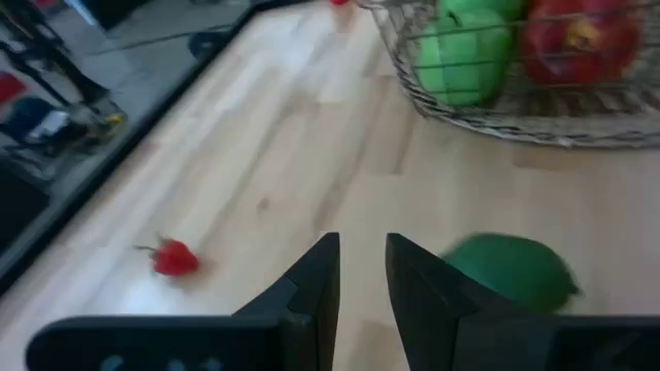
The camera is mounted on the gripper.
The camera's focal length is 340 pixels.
Question: From the camera, how far is the spot at pixel <228, 114> in centimetres?
Answer: ~46.2 cm

Question: Tell me how far into the scene the spot at pixel <68, 157> sits, measured from the camera. Use centimetres.
Answer: ~239.5 cm

Question: What's the distance from my viewpoint to the spot at pixel <570, 288> in centimetres?
Answer: ~17.0 cm

Question: What's the range from the camera to the spot at pixel <288, 131> in centimetres?
Answer: ~39.2 cm

Question: Quick sanity check: the spot at pixel <488, 197> more than 10 cm out from the camera? Return a boolean.
Answer: true

Question: Would you say the spot at pixel <376, 75> sits under 60 cm away from the camera? Return a boolean.
Answer: true

Question: Looking at this photo, what's the depth of the spot at pixel <423, 148> in centimetres?
Answer: ~30.5 cm

Question: How far from the spot at pixel <423, 148> is the spot at pixel <68, 157> in centimetres?
Answer: ~289.8 cm

